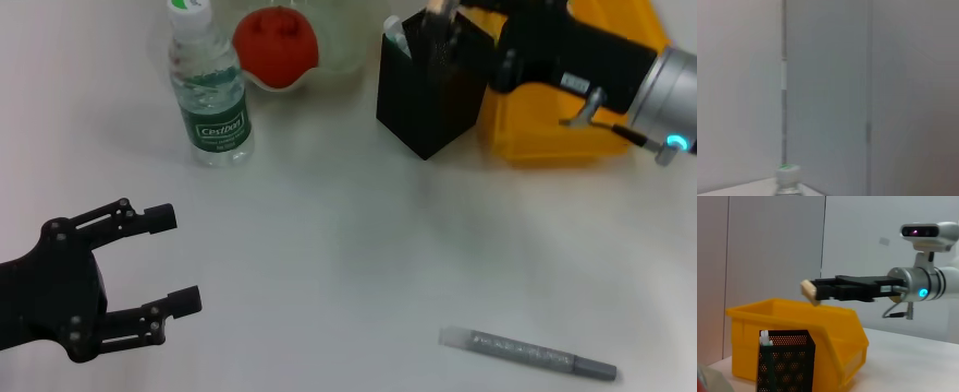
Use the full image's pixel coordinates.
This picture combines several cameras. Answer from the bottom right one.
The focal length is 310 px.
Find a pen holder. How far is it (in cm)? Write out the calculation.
Position in the image: (786, 362)
Edge pixels: (758, 360), (814, 360)
Apparent span = 814 - 758 = 56 px
Physical span ≈ 7.1 cm
Distance = focal length · physical span / apparent span = 310 · 7.1 / 56 = 39.3 cm
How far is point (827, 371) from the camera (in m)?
0.475
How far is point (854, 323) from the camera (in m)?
0.594
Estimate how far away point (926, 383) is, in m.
0.582
